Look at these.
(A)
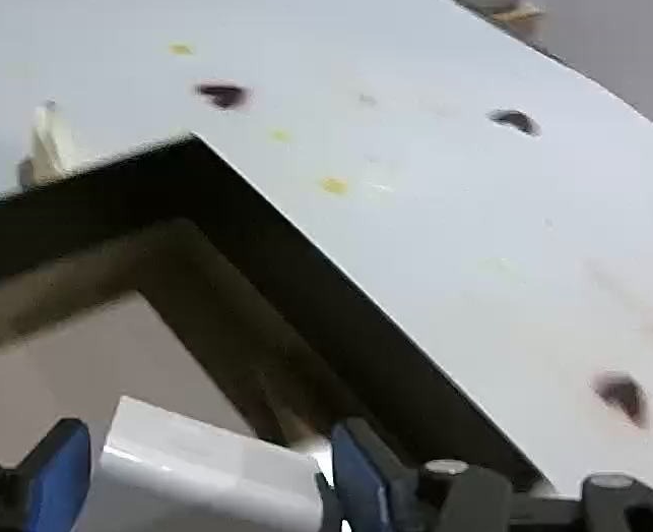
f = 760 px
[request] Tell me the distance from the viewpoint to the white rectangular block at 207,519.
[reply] 12.8 cm.
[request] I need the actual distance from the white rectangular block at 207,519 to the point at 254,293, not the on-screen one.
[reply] 18.6 cm.
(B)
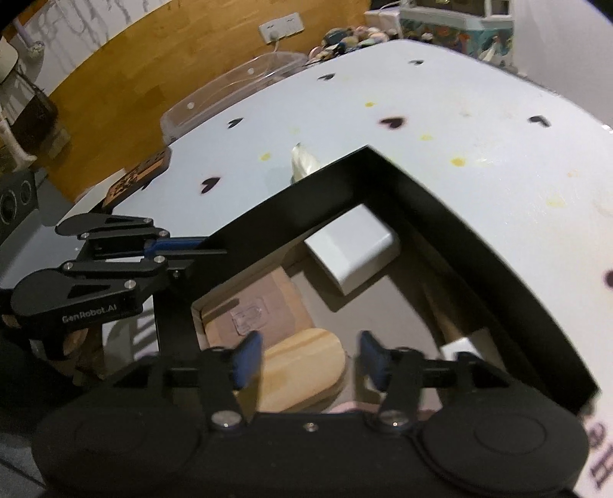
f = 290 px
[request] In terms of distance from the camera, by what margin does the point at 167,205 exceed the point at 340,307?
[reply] 15.1 cm.
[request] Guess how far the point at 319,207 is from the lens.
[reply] 19.8 cm.
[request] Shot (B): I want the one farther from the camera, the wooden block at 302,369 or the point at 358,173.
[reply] The point at 358,173.
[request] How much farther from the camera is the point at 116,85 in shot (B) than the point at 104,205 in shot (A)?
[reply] 38.9 cm.
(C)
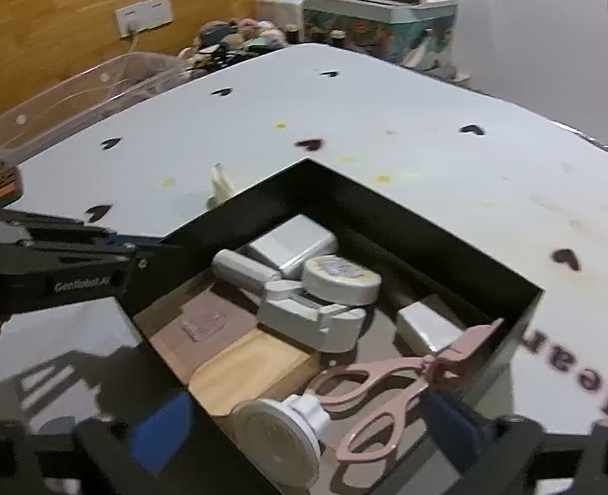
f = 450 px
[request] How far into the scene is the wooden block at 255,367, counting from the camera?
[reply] 24.8 cm.
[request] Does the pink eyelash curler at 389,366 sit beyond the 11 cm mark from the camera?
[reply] Yes.
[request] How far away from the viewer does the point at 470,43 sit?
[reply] 117.1 cm.
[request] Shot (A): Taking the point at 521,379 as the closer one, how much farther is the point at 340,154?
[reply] 9.6 cm.
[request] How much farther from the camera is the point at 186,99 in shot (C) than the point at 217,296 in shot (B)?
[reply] 41.2 cm.
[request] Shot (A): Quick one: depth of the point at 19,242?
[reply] 27.6 cm.
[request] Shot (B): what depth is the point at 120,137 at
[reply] 82.8 cm.
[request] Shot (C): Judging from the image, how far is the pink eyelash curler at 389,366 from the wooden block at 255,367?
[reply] 8.0 cm.
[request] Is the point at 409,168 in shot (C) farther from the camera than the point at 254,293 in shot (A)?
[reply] Yes.
